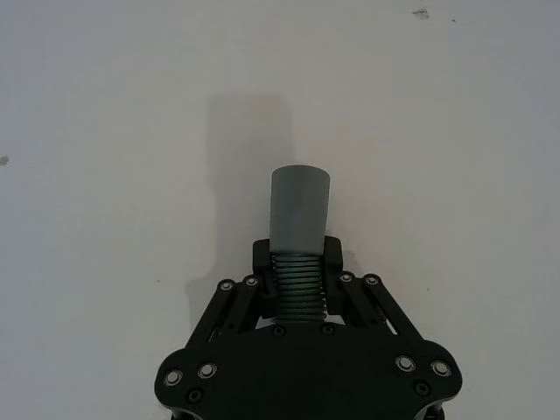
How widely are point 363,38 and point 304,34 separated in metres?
0.035

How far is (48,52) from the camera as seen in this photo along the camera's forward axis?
19.3 centimetres

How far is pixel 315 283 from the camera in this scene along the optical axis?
15.9 centimetres

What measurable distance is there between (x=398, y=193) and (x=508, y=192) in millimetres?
61

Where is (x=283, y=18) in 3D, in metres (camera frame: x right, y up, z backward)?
(0.001, 0.113, -0.202)

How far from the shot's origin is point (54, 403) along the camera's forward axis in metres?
0.159

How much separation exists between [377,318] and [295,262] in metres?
0.045

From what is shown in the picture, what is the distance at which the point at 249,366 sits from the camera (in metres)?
0.104

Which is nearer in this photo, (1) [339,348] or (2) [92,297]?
(1) [339,348]

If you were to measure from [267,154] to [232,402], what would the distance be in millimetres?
123

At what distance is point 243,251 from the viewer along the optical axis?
17.4 cm

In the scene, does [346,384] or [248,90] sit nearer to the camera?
[346,384]

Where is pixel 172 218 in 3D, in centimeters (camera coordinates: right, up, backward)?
(-5.6, -0.4, -17.6)

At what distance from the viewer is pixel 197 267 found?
171 millimetres

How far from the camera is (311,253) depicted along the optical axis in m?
0.162

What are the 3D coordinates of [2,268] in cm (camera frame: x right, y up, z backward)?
(-13.9, -2.9, -17.0)

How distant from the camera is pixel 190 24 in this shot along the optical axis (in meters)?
0.198

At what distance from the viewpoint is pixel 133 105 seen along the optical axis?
0.616 ft

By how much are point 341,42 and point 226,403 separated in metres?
0.193

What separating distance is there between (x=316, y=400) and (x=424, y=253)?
0.112m
